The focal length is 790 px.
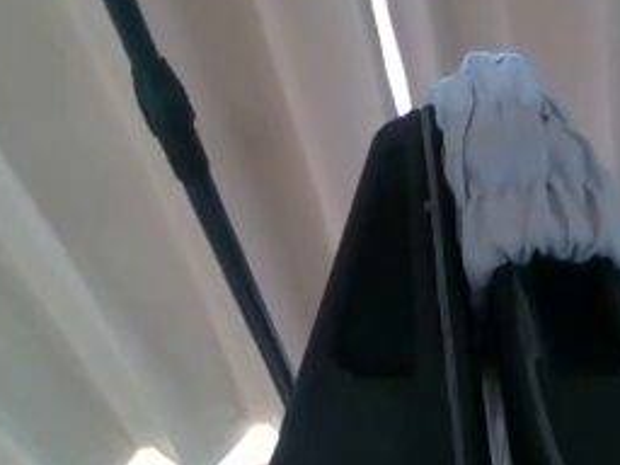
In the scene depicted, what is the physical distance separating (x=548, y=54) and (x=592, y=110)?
81 mm

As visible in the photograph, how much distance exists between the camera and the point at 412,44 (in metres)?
0.72

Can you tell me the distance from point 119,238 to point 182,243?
80 millimetres

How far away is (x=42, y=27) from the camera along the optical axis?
754 mm

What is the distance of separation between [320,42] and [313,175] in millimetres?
195

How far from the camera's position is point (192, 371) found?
1.14 m

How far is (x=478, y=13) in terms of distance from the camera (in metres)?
0.72

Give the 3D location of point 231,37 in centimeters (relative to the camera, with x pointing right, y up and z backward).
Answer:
(-7.5, 18.9, -76.7)

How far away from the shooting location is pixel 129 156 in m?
0.88

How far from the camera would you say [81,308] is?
100.3 cm

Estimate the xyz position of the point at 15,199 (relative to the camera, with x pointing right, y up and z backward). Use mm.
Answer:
(-299, 36, -849)

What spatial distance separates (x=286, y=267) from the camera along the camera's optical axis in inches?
38.86

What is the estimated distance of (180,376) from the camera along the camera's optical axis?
1.12 meters

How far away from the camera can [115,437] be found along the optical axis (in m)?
1.29

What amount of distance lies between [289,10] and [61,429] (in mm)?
768

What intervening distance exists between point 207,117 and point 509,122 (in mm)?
718

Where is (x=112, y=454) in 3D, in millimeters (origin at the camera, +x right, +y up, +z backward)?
(-304, -343, -1310)
